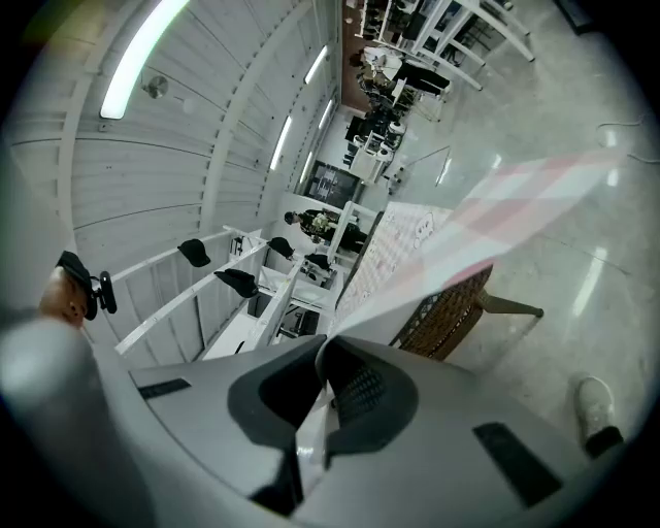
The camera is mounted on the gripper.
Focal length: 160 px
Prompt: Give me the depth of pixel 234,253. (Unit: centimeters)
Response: 127 cm.

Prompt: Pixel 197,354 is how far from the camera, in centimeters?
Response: The depth is 88 cm.

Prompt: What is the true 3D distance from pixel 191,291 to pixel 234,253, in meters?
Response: I'd say 0.66 m.

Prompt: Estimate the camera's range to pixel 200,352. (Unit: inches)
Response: About 36 in.

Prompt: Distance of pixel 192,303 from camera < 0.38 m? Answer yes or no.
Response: no

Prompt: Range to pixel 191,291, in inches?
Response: Pixel 191,291 sits about 26 in away.

